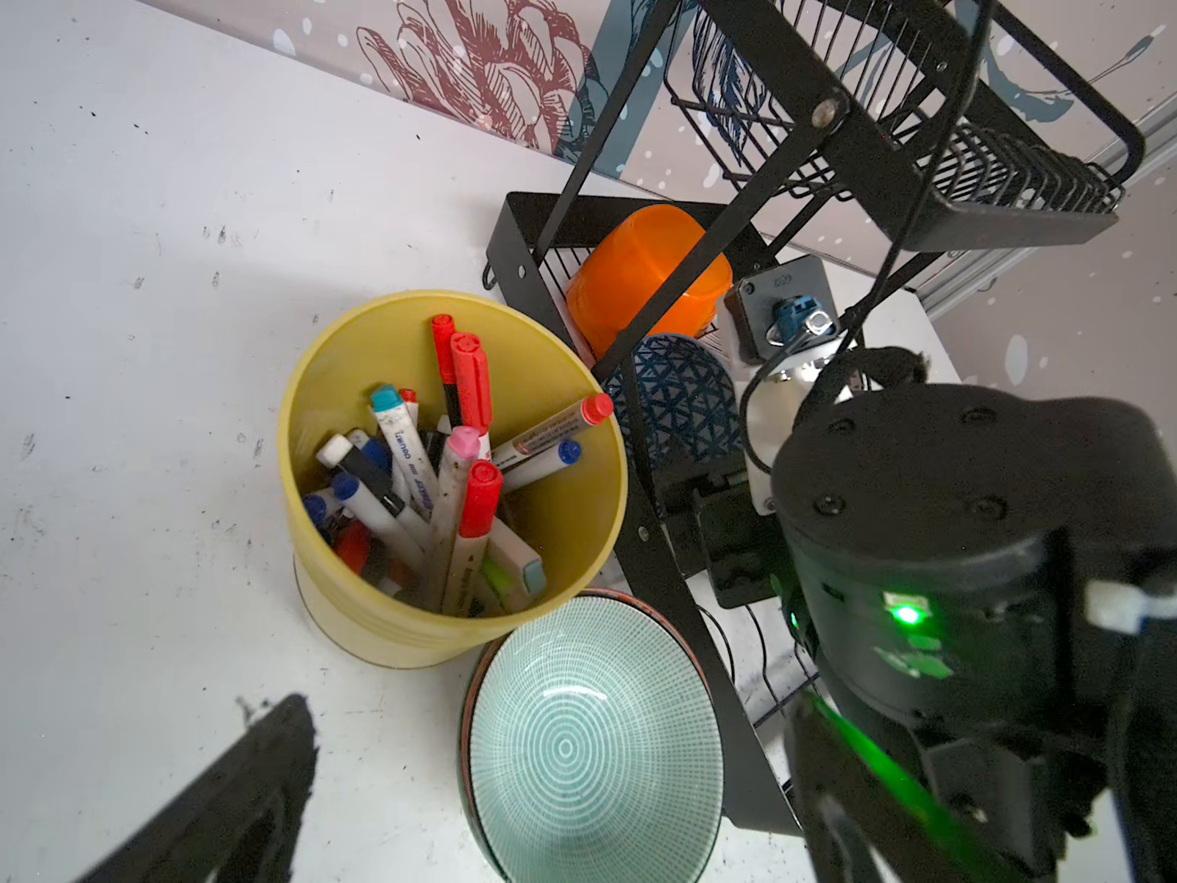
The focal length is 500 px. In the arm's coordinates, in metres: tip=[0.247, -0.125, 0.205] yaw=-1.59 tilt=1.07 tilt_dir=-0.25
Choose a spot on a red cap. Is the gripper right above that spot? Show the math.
Red cap: pixel (483, 483)
Going straight down, the gripper lands at: (387, 745)
Offset right in the picture ≈ 0.001 m
Offset up in the picture ≈ 0.070 m
Picture right, in the arm's axes = (cos(yaw), sin(yaw)) = (cos(-1.59), sin(-1.59)) = (-0.019, -1.000)
Picture up, in the arm's axes = (-sin(yaw), cos(yaw)) = (1.000, -0.019)
Move = offset right * picture right + offset up * picture up = 0.001 * (-0.019, -1.000) + 0.070 * (1.000, -0.019) = (0.070, -0.002) m
Goal = tip + move = (0.247, -0.125) + (0.070, -0.002) = (0.317, -0.127) m
Distance to move = sqrt(0.070^2 + (-0.002)^2) = 0.070 m
Lined up (within 0.02 m)? 0.070 >= 0.02, so no
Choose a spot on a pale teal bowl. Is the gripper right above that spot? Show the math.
Pale teal bowl: pixel (596, 740)
Going straight down, the gripper lands at: (387, 745)
Offset right in the picture ≈ 0.094 m
Offset up in the picture ≈ 0.001 m
Picture right, in the arm's axes = (cos(yaw), sin(yaw)) = (cos(-1.59), sin(-1.59)) = (-0.019, -1.000)
Picture up, in the arm's axes = (-sin(yaw), cos(yaw)) = (1.000, -0.019)
Move = offset right * picture right + offset up * picture up = 0.094 * (-0.019, -1.000) + 0.001 * (1.000, -0.019) = (-0.001, -0.094) m
Goal = tip + move = (0.247, -0.125) + (-0.001, -0.094) = (0.246, -0.219) m
Distance to move = sqrt((-0.001)^2 + (-0.094)^2) = 0.094 m
Lined up (within 0.02 m)? 0.094 >= 0.02, so no
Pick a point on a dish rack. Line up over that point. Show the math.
Dish rack: pixel (822, 81)
Going straight down, the gripper lands at: (387, 745)
Offset right in the picture ≈ 0.083 m
Offset up in the picture ≈ 0.183 m
Picture right, in the arm's axes = (cos(yaw), sin(yaw)) = (cos(-1.59), sin(-1.59)) = (-0.019, -1.000)
Picture up, in the arm's axes = (-sin(yaw), cos(yaw)) = (1.000, -0.019)
Move = offset right * picture right + offset up * picture up = 0.083 * (-0.019, -1.000) + 0.183 * (1.000, -0.019) = (0.181, -0.086) m
Goal = tip + move = (0.247, -0.125) + (0.181, -0.086) = (0.428, -0.211) m
Distance to move = sqrt(0.181^2 + (-0.086)^2) = 0.200 m
Lined up before the move (within 0.02 m)? 0.200 >= 0.02, so no
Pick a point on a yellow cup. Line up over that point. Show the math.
Yellow cup: pixel (370, 351)
Going straight down, the gripper lands at: (387, 745)
Offset right in the picture ≈ -0.044 m
Offset up in the picture ≈ 0.118 m
Picture right, in the arm's axes = (cos(yaw), sin(yaw)) = (cos(-1.59), sin(-1.59)) = (-0.019, -1.000)
Picture up, in the arm's axes = (-sin(yaw), cos(yaw)) = (1.000, -0.019)
Move = offset right * picture right + offset up * picture up = -0.044 * (-0.019, -1.000) + 0.118 * (1.000, -0.019) = (0.119, 0.042) m
Goal = tip + move = (0.247, -0.125) + (0.119, 0.042) = (0.366, -0.083) m
Distance to move = sqrt(0.119^2 + 0.042^2) = 0.126 m
Lined up before the move (within 0.02 m)? 0.126 >= 0.02, so no
